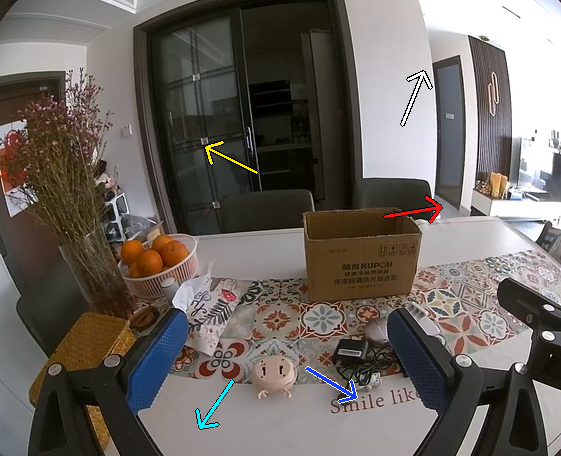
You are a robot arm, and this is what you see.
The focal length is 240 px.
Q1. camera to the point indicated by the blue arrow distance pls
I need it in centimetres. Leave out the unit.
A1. 27.9

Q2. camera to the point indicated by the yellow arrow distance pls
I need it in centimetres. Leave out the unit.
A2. 167.5

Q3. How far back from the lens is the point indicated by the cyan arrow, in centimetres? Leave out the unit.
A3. 25.6

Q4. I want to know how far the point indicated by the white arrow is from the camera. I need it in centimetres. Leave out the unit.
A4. 120.6

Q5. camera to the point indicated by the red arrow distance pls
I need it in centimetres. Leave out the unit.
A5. 277.5

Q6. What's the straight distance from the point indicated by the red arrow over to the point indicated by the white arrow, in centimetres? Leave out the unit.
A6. 213.5

